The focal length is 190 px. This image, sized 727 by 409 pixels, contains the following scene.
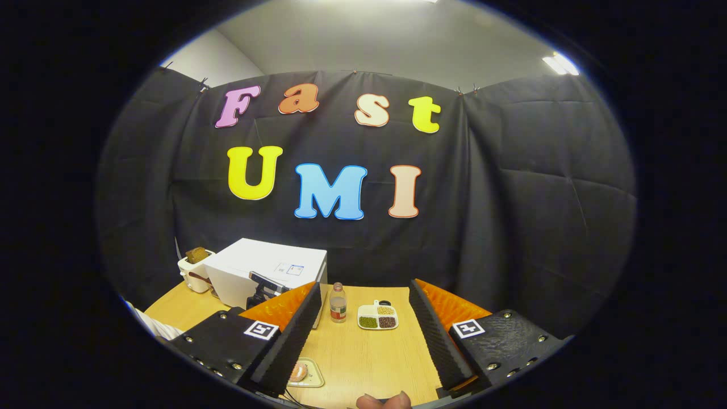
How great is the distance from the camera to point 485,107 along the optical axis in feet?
2.306

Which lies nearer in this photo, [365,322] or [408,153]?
[365,322]

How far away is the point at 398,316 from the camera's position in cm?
59.1

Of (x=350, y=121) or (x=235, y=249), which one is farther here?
(x=350, y=121)

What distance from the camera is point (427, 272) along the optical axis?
2.951 feet

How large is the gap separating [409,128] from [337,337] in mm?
1124

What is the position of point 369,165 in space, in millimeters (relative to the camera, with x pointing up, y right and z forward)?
(238, 25, 848)

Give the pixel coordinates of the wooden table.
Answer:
(369,358)

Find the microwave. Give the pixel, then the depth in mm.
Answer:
(267, 267), 504 mm

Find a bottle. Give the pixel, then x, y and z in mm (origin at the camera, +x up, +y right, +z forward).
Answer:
(338, 303), at (-355, -86, 524)

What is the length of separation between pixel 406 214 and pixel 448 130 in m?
0.617

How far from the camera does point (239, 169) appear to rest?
2.468 feet

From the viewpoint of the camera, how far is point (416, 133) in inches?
34.29

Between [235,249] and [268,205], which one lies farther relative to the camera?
[268,205]

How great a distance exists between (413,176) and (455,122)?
524 mm

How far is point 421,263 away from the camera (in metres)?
0.900

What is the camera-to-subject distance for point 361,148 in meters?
0.837

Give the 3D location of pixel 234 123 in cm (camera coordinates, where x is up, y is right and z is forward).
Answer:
(53.5, -71.9, 70.1)

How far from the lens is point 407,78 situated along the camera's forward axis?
85.9cm

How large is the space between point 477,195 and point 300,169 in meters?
0.884
